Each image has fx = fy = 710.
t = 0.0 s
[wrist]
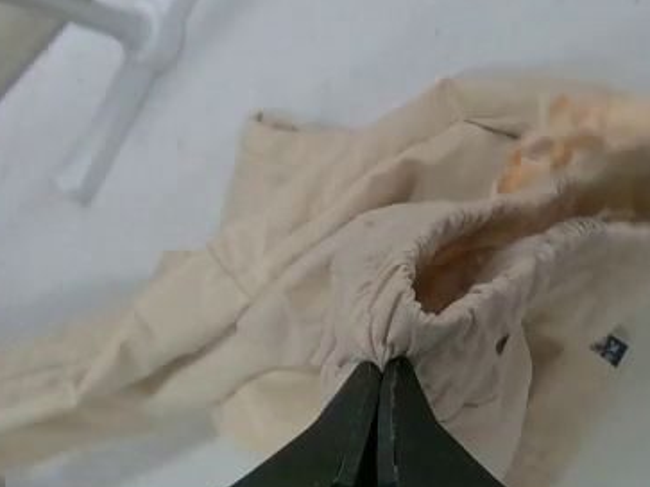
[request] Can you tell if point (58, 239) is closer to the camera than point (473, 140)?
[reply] nope
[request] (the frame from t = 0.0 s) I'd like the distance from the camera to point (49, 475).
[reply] ~76.0 cm
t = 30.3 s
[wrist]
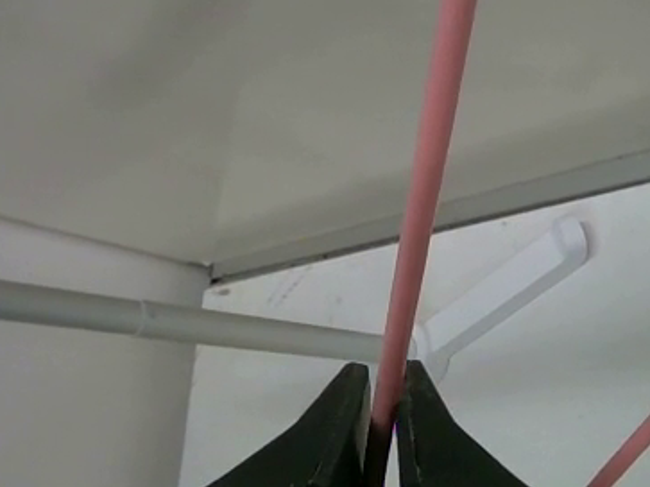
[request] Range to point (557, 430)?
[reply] ~46.9 cm
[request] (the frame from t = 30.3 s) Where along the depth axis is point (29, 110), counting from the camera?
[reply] ~55.7 cm
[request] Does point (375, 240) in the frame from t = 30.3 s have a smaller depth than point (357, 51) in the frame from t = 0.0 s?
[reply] nope
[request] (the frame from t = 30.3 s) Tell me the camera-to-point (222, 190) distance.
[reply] ~68.0 cm
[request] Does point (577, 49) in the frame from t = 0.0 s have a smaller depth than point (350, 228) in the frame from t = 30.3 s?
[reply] yep
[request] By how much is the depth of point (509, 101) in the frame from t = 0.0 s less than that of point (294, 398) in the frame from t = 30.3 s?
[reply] 34.7 cm
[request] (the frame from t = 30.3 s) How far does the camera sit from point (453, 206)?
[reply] ~61.5 cm
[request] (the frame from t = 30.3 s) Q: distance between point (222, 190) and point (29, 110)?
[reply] ~18.1 cm
